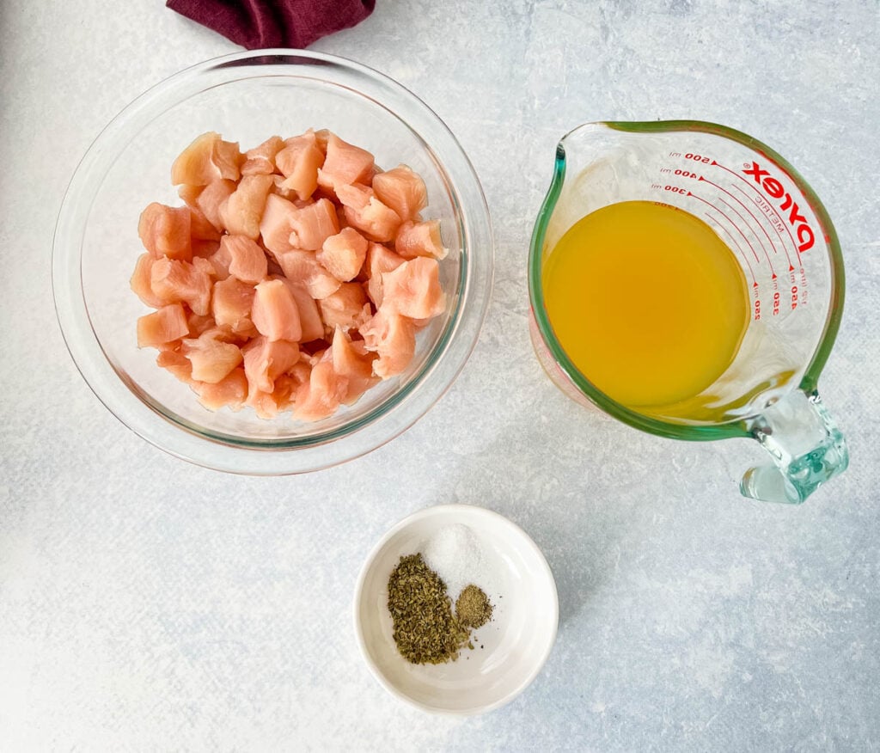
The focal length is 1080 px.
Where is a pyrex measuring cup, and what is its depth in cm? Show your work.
Pixel: (769, 272)
Endpoints: (624, 123), (825, 480)
Apparent size = √((825 − 624)² + (480 − 123)²) = 410 px
Real size ≈ 15.3 cm
Depth = focal length × real size ÷ apparent size = 1080 × 15.3 ÷ 410 = 40.3 cm
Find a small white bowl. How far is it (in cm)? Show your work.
Pixel: (491, 642)
Endpoints: (417, 707), (510, 523)
Apparent size = √((510 − 417)² + (707 − 523)²) = 206 px
Real size ≈ 8.8 cm
Depth = focal length × real size ÷ apparent size = 1080 × 8.8 ÷ 206 = 46.1 cm
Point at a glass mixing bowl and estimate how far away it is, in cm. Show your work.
Pixel: (253, 119)
Endpoints: (80, 366), (446, 131)
Apparent size = √((446 − 80)² + (366 − 131)²) = 435 px
Real size ≈ 17.1 cm
Depth = focal length × real size ÷ apparent size = 1080 × 17.1 ÷ 435 = 42.5 cm
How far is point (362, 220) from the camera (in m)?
0.397
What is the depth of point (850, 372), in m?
0.471
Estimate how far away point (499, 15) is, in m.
0.466
